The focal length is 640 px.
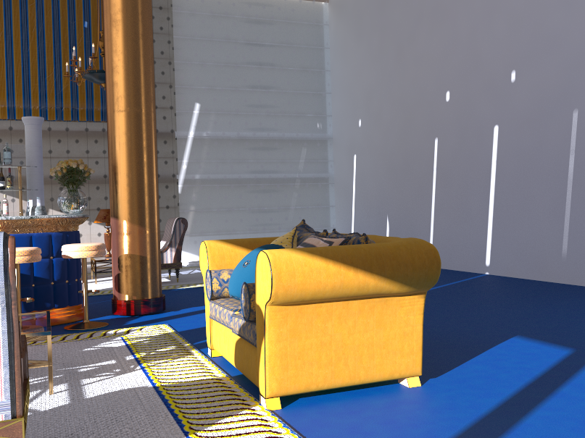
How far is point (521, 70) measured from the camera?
8.48 meters

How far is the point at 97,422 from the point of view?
3257 mm

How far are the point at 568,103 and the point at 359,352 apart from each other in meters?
5.62

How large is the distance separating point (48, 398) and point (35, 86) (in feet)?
31.7

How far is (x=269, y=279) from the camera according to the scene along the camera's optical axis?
319 cm

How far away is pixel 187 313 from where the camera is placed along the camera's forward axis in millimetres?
6726

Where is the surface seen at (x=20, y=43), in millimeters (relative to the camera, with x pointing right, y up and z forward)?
(-4977, 3217, 11999)

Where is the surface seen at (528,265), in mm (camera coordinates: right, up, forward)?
(3169, -623, 8493)

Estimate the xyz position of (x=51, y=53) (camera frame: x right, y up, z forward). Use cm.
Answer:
(-450, 308, 1219)

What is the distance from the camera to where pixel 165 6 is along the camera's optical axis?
515 inches

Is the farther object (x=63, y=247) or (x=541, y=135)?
(x=541, y=135)

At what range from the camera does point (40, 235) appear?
6247 mm

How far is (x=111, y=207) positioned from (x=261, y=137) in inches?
282

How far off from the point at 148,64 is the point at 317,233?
359 centimetres

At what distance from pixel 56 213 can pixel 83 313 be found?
22.2 feet

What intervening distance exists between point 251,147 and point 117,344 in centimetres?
873

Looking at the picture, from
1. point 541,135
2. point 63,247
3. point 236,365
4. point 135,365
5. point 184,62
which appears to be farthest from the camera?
point 184,62

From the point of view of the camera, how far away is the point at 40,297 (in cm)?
623

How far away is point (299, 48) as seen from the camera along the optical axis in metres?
13.9

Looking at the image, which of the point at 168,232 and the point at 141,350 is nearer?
the point at 141,350

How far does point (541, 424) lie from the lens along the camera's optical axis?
9.62 feet

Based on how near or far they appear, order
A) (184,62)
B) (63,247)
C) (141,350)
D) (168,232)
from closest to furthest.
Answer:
1. (141,350)
2. (63,247)
3. (168,232)
4. (184,62)

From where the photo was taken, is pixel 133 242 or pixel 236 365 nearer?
pixel 236 365
